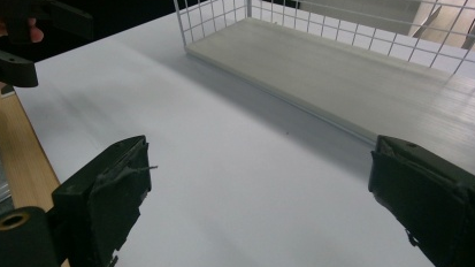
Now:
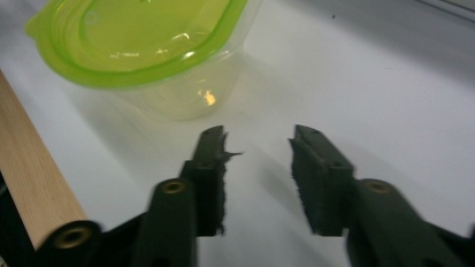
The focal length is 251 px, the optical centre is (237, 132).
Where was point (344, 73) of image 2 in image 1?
[292, 169]
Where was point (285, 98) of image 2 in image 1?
[253, 183]
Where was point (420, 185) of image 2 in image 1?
[337, 245]
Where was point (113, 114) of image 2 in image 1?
hidden
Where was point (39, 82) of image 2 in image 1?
[73, 160]
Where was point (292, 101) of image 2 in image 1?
[257, 186]
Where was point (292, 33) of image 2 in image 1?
[260, 141]
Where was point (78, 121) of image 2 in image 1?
hidden
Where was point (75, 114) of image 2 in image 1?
hidden
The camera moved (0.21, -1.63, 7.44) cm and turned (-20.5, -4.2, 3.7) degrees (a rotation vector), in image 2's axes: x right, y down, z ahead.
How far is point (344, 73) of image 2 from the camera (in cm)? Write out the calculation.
Match in image 1: (292, 169)
Lens distortion: small
Corrected for the turn = (292, 169) rotated by (20.5, 4.2, -3.7) degrees = (312, 74)
Shift in x = 312 - 344 = -32 px
Pixels from centre = 312 - 237 = 75 px
Depth = (focal length × move right - pixels from centre × move ahead) / shift = (251 × 0.21 - 75 × 7.44) / (-32) = (52.71 - 558) / (-32) = -505.29 / (-32) = 15.8 cm
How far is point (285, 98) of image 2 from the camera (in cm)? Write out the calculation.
Match in image 1: (253, 183)
Lens distortion: small
Corrected for the turn = (253, 183) rotated by (20.5, 4.2, -3.7) degrees = (272, 90)
Shift in x = 272 - 285 = -13 px
Pixels from centre = 272 - 237 = 35 px
Depth = (focal length × move right - pixels from centre × move ahead) / shift = (251 × 0.21 - 35 × 7.44) / (-13) = (52.71 - 260.4) / (-13) = -207.69 / (-13) = 16.0 cm
